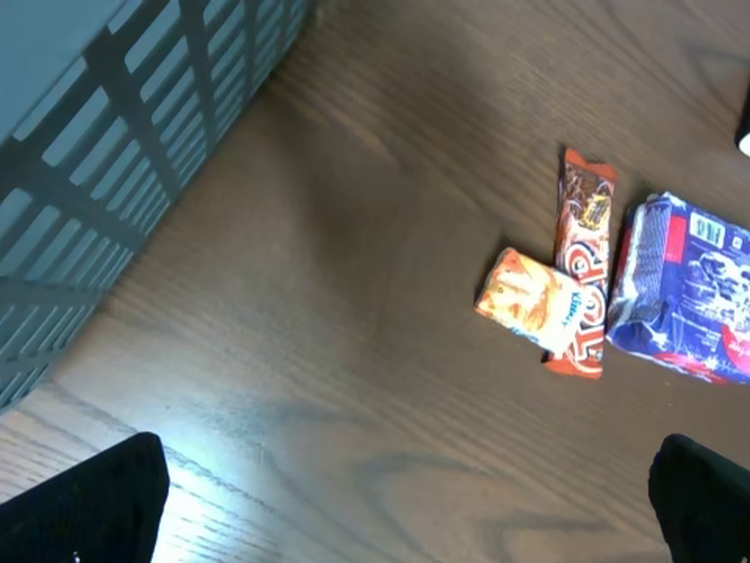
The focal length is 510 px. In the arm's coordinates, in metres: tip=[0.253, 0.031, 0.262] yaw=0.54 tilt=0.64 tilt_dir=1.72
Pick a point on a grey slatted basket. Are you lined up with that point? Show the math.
Grey slatted basket: pixel (19, 249)
Where the gripper would land if lowered vertically: (297, 379)
Offset right in the picture ≈ -0.108 m
Offset up in the picture ≈ 0.054 m
Picture right, in the arm's axes = (cos(yaw), sin(yaw)) = (cos(0.54), sin(0.54)) = (0.858, 0.514)
Picture up, in the arm's axes = (-sin(yaw), cos(yaw)) = (-0.514, 0.858)
Move = offset right × picture right + offset up × picture up = -0.108 × (0.858, 0.514) + 0.054 × (-0.514, 0.858) = (-0.120, -0.009) m
New position = tip + move = (0.253, 0.031) + (-0.120, -0.009) = (0.133, 0.022) m
Length of the move = √((-0.120)² + (-0.009)²) = 0.120 m
Lined up (within 0.02 m)? 0.120 ≥ 0.02, so no
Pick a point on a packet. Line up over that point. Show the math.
Packet: pixel (588, 179)
Where the gripper would land if lowered vertically: (297, 379)
Offset right in the picture ≈ 0.221 m
Offset up in the picture ≈ 0.159 m
Picture right, in the arm's axes = (cos(yaw), sin(yaw)) = (cos(0.54), sin(0.54)) = (0.858, 0.514)
Picture up, in the arm's axes = (-sin(yaw), cos(yaw)) = (-0.514, 0.858)
Move = offset right × picture right + offset up × picture up = 0.221 × (0.858, 0.514) + 0.159 × (-0.514, 0.858) = (0.108, 0.250) m
New position = tip + move = (0.253, 0.031) + (0.108, 0.250) = (0.361, 0.281) m
Length of the move = √(0.108² + 0.250²) = 0.272 m
Lined up before the move (within 0.02 m)? 0.272 ≥ 0.02, so no
